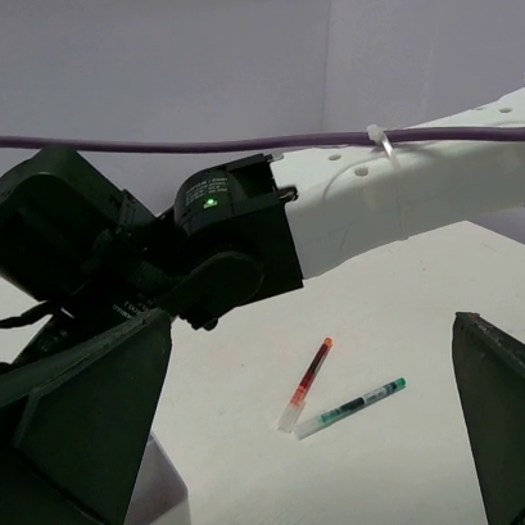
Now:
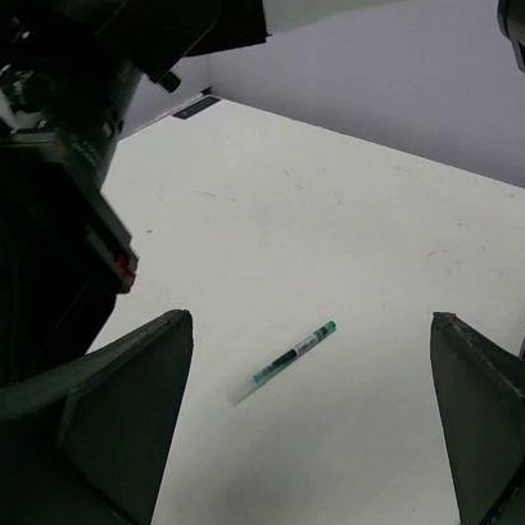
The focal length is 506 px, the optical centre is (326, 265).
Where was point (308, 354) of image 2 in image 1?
[377, 404]
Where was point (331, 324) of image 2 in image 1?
[401, 380]
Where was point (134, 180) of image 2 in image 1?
hidden
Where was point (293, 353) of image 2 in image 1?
[361, 401]
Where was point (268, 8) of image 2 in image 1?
moved
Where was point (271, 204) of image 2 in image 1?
[360, 263]
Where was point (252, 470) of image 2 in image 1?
[307, 502]
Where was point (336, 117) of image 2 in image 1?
hidden
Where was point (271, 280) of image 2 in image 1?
[350, 331]
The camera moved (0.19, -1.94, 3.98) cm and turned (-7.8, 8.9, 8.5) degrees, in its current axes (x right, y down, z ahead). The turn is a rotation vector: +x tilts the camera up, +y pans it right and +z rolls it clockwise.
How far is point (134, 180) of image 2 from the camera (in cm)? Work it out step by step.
Same point in image 1: hidden, so can't triangulate
Estimated depth ≈ 75.9 cm
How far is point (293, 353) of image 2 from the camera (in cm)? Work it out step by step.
Same point in image 1: (361, 401)
Lens distortion: small
Corrected for the turn = (361, 401) rotated by (7.8, -8.9, -8.5) degrees = (297, 329)
Parallax in y = 329 - 353 = -24 px
Pixels from centre = 329 - 265 = 64 px
Depth = (focal length * move down - pixels from centre * move ahead) / parallax = (506 * (-1.94) - 64 * 3.98) / (-24) = (-981.64 - 254.72) / (-24) = -1236.36 / (-24) = 51.5 cm
